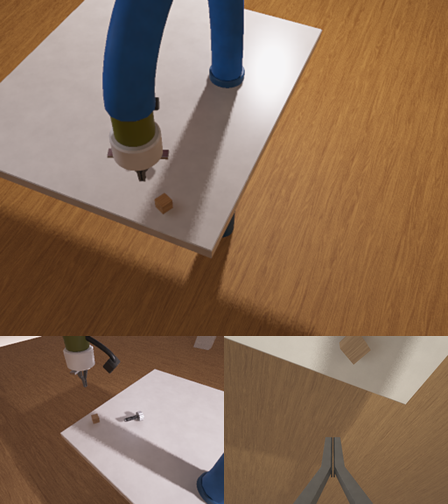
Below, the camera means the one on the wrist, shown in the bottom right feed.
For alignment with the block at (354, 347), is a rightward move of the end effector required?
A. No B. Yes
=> B. Yes
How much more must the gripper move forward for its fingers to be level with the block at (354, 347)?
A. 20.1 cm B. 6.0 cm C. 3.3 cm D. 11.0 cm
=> D. 11.0 cm
